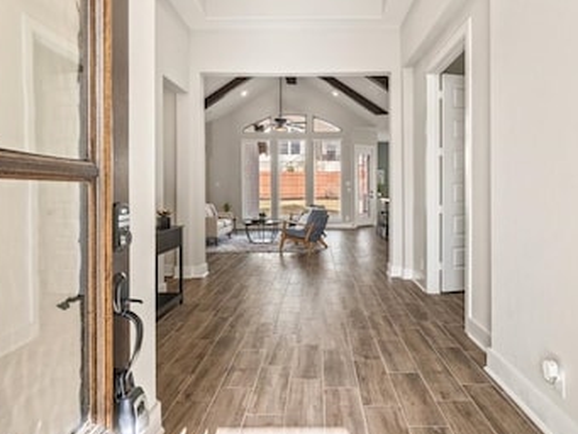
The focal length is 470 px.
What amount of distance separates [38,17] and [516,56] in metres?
2.34

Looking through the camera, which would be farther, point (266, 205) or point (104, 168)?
point (266, 205)

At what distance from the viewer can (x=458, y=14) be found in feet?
12.1

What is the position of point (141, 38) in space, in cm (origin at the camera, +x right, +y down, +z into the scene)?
(-61, -76, 202)

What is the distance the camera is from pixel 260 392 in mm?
2631

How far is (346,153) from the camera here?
12959 mm

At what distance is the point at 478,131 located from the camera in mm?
3346

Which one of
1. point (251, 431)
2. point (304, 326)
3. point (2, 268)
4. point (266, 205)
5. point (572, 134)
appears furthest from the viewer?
point (266, 205)

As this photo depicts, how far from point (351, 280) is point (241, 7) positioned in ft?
11.8

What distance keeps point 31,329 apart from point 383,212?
1102 centimetres

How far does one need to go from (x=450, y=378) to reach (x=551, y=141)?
4.84ft

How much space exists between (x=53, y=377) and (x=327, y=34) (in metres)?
5.77

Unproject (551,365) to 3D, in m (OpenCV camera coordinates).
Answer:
(1.17, 0.65, 2.01)

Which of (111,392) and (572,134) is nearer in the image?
(111,392)

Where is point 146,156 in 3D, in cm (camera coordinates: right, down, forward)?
(-61, -27, 211)

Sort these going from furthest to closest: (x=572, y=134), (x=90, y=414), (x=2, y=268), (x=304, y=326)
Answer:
(x=304, y=326) → (x=572, y=134) → (x=90, y=414) → (x=2, y=268)

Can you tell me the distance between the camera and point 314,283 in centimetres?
554

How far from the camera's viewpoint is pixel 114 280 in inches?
37.6

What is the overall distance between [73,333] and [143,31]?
60.7 inches

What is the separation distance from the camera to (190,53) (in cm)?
603

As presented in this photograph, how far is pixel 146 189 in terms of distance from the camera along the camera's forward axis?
2.10 metres

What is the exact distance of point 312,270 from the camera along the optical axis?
6456 mm

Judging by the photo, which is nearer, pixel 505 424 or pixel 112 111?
pixel 112 111
